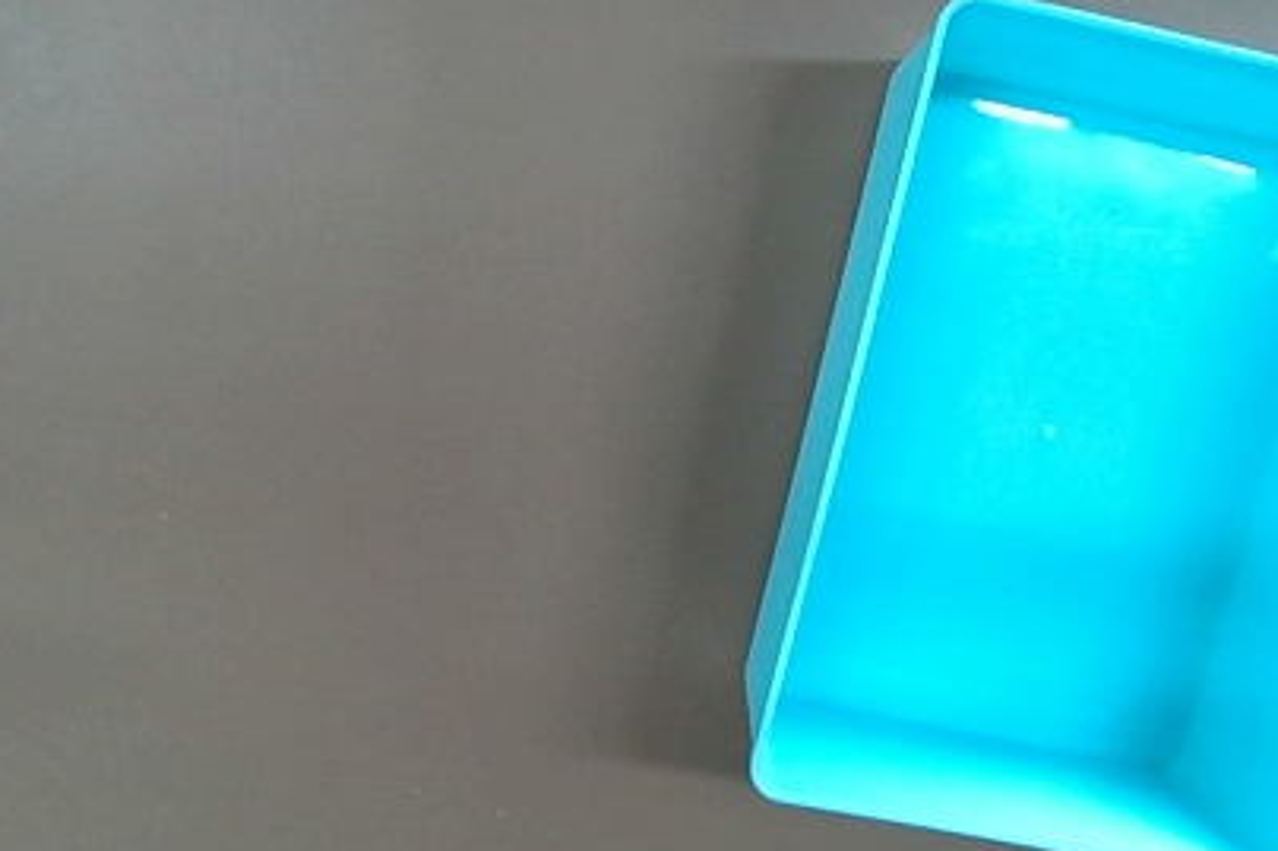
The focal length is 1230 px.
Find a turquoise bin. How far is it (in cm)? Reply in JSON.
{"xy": [1181, 289], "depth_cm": 56.0}
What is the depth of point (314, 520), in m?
0.58
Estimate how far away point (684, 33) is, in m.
0.54
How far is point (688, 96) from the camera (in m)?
0.54
